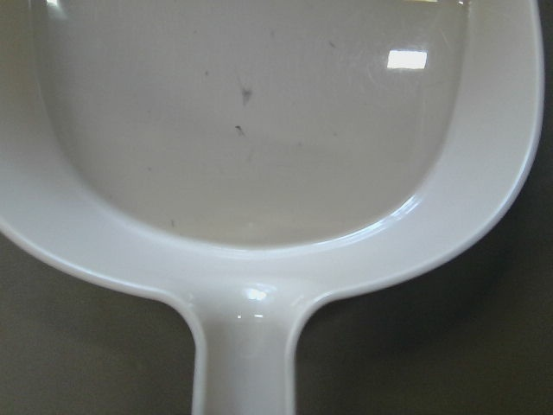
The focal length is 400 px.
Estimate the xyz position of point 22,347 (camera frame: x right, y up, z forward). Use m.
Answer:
(-0.108, -0.058, 0.170)

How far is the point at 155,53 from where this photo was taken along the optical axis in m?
0.18

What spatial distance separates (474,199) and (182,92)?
0.14m

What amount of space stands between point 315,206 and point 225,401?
8.9 cm

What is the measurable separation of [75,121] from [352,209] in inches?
5.08

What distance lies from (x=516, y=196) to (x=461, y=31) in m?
0.08

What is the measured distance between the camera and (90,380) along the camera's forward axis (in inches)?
6.74

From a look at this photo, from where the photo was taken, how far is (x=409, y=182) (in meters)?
0.19

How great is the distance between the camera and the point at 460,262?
0.19m

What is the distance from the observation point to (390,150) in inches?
7.28

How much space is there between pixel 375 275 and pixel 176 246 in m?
0.09

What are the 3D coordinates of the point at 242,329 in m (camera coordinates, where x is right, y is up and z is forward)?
(-0.014, -0.049, 0.165)

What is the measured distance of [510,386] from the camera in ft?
0.60

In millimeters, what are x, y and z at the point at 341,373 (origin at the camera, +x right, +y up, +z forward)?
(29, -73, 179)

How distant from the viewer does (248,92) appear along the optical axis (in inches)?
7.16

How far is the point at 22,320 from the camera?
0.17 metres

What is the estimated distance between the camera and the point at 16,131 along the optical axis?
0.17 m

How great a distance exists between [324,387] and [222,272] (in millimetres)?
68
